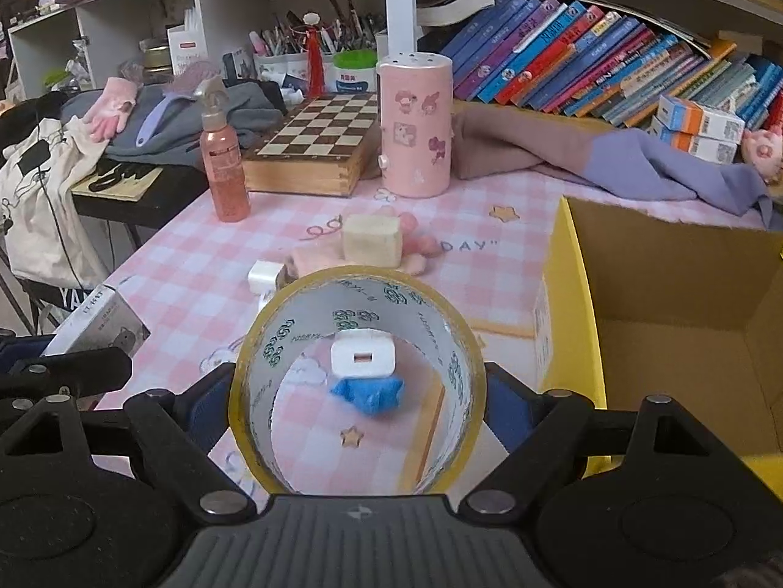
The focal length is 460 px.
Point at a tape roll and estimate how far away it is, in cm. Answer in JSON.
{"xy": [349, 297], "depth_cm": 15.4}
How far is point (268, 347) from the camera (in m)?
0.139
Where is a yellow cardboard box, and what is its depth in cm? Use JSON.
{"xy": [723, 319], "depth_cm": 32.8}
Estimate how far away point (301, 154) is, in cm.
55.3
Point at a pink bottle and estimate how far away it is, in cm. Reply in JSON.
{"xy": [414, 82], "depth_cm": 46.1}
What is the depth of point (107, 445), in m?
0.077
